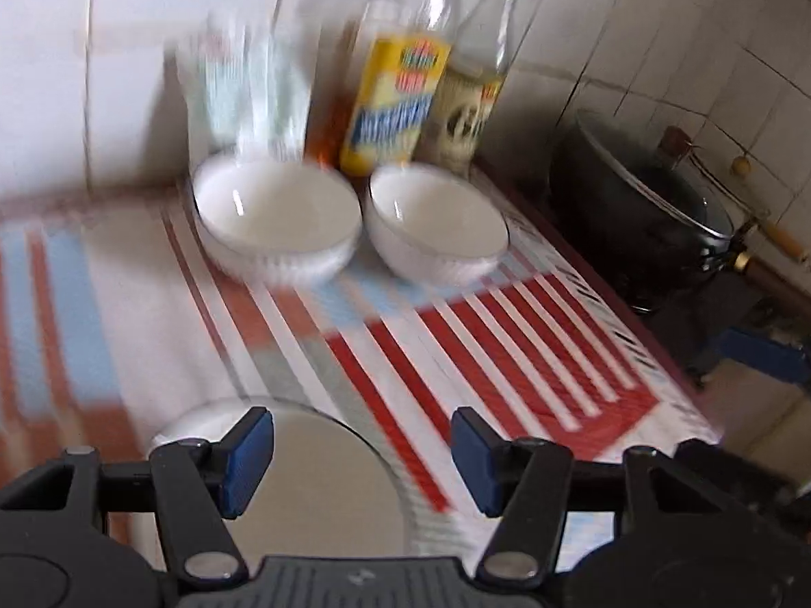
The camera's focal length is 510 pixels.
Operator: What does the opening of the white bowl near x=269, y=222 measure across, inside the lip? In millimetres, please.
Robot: 107
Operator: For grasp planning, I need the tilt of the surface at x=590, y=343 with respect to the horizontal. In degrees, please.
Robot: 0
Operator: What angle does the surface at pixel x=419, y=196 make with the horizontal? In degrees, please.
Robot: 46
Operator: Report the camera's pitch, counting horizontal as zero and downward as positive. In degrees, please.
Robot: 42
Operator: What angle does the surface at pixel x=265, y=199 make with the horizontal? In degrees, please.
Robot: 42
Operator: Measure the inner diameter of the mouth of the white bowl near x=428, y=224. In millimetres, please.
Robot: 108
